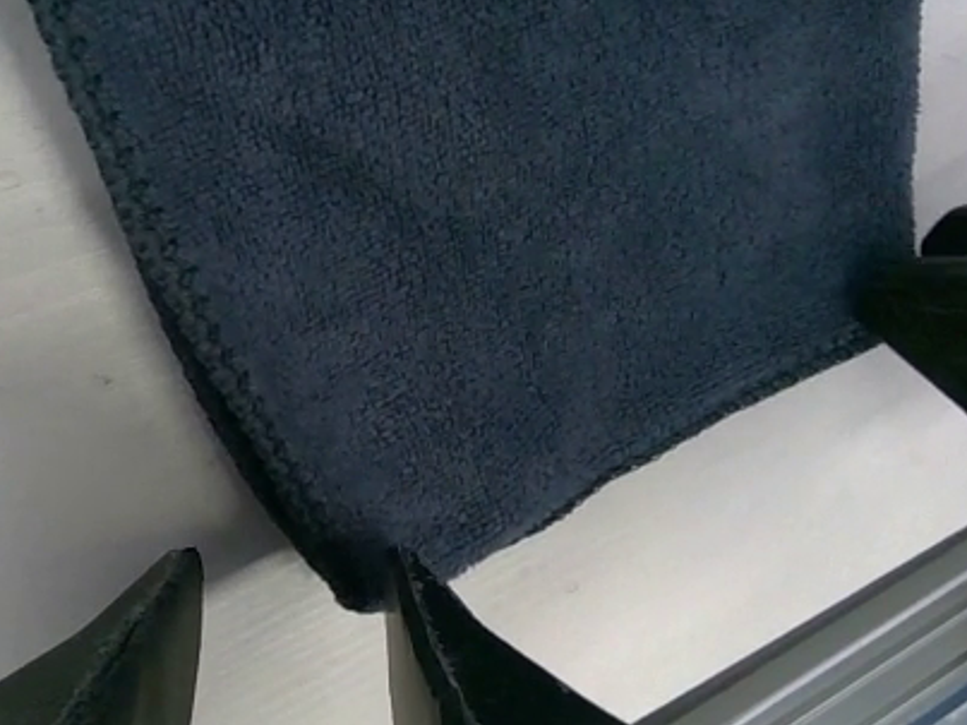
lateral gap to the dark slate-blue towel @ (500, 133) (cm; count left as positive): -3.1
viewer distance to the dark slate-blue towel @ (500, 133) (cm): 13.7
